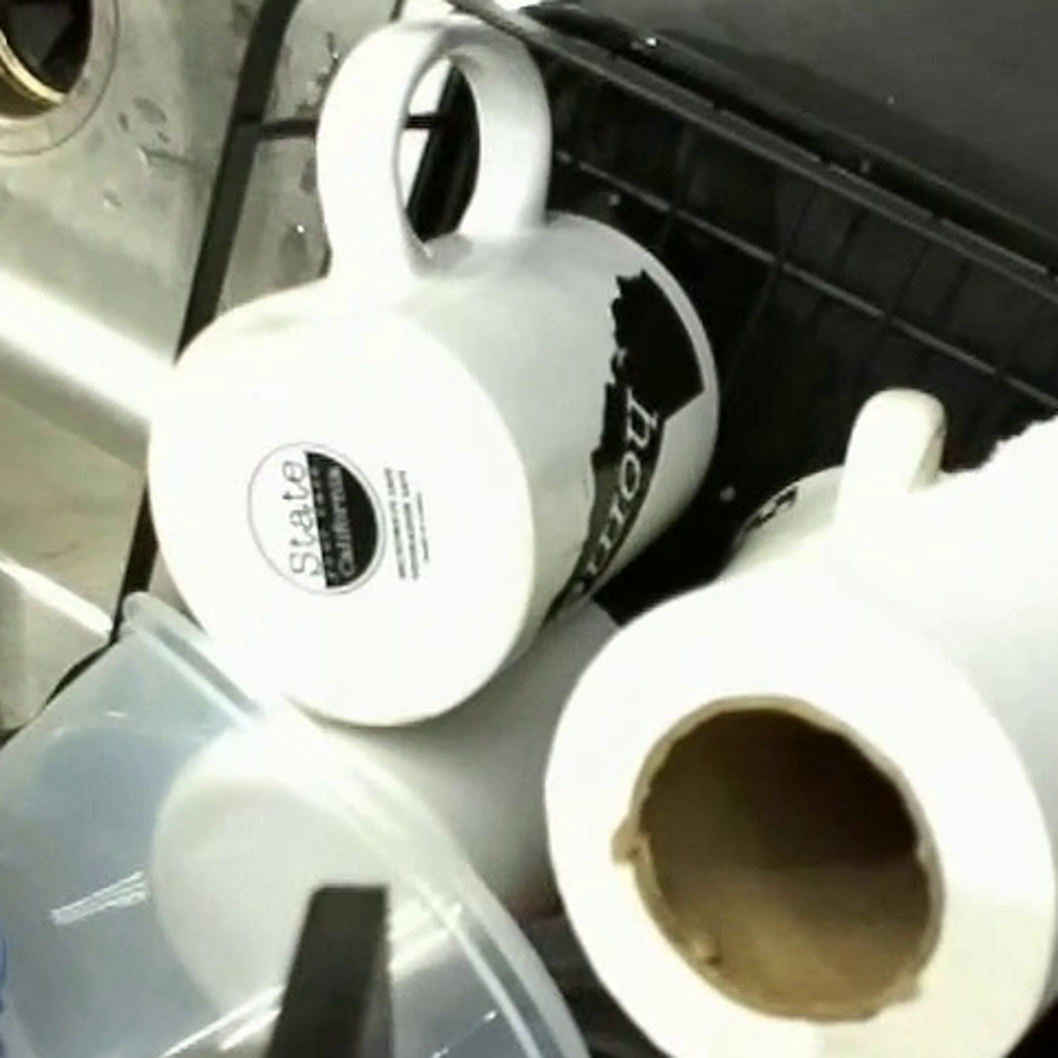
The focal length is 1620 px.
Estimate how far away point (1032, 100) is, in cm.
37.0
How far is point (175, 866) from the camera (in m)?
0.314
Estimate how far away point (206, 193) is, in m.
0.631
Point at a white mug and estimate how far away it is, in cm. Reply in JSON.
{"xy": [434, 425], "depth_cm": 29.0}
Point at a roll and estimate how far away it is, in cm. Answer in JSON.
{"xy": [915, 741], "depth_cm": 16.9}
